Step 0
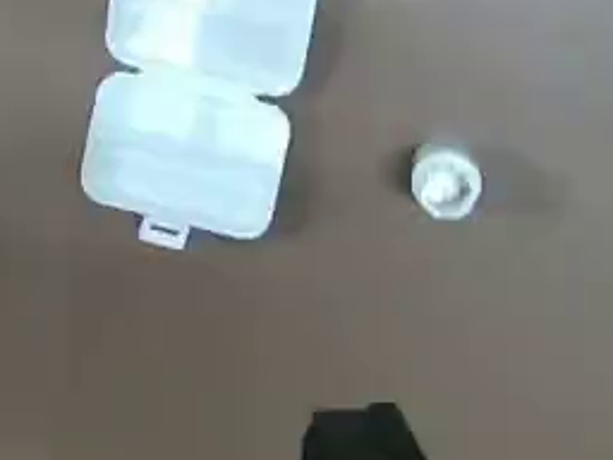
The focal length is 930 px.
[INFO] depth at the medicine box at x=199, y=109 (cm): 50
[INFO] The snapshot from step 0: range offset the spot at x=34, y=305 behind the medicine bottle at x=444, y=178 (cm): 9
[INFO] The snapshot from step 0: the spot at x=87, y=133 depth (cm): 53
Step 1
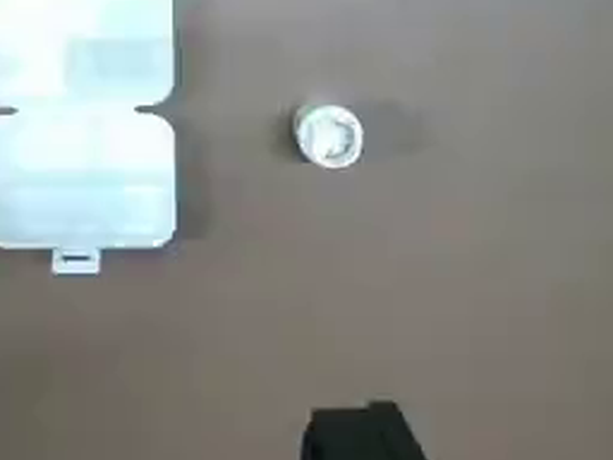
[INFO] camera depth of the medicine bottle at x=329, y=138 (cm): 49
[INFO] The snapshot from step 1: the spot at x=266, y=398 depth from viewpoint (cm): 57
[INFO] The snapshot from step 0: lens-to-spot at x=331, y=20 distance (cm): 49
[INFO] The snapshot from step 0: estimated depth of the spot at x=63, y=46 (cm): 51
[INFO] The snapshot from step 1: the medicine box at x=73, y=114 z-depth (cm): 50
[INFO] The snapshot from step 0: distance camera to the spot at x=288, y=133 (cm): 50
